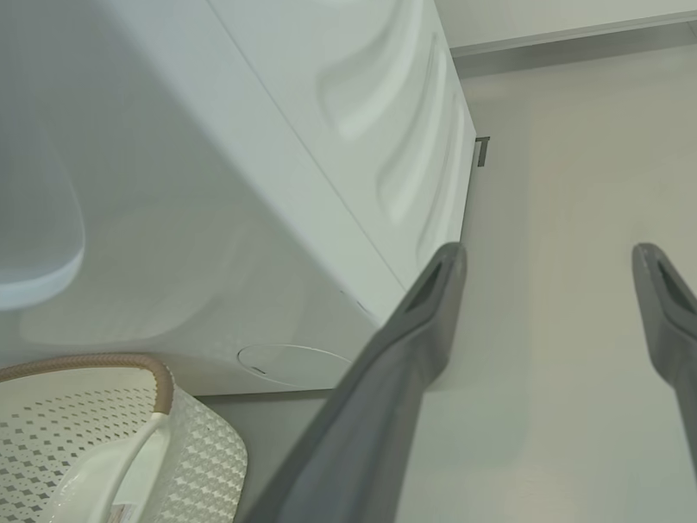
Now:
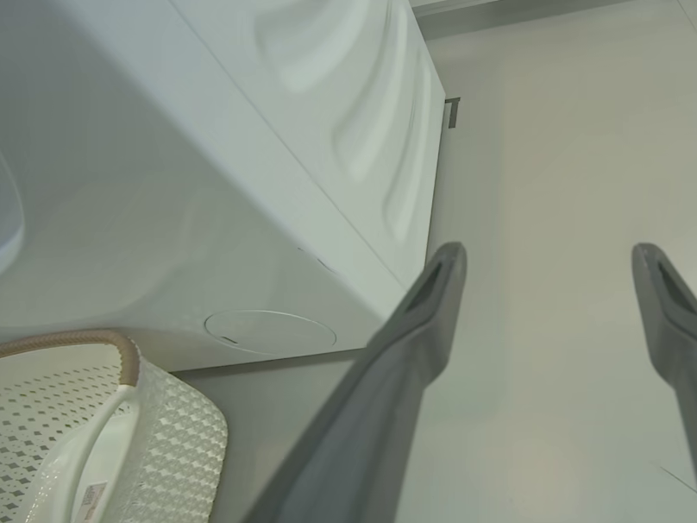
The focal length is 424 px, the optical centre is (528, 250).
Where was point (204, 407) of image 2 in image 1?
[228, 436]
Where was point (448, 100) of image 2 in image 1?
[478, 139]
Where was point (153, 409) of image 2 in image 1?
[182, 437]
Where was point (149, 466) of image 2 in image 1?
[174, 495]
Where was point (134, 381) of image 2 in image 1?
[167, 409]
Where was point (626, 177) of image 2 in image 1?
[651, 224]
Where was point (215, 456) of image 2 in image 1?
[234, 485]
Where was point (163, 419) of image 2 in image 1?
[190, 448]
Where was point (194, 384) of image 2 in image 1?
[219, 411]
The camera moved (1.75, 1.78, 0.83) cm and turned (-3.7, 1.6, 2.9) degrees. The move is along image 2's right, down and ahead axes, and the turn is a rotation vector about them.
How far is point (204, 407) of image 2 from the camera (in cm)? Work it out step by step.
In image 1: (228, 436)
Lens distortion: small
Corrected for the turn = (228, 436) rotated by (3.7, -1.6, -2.9) degrees = (227, 422)
Disparity in x = 227 - 204 = 23 px
Pixels from centre = 227 - 528 = -301 px
Depth = (focal length * move right - pixels from centre * move ahead) / disparity = (424 * 1.75 - (-301) * 0.83) / 23 = (742 - (-249.83)) / 23 = 991.83 / 23 = 43.1 cm
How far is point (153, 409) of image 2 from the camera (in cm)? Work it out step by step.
In image 1: (182, 437)
Lens distortion: too large to triangulate
Depth by eye: about 35.4 cm
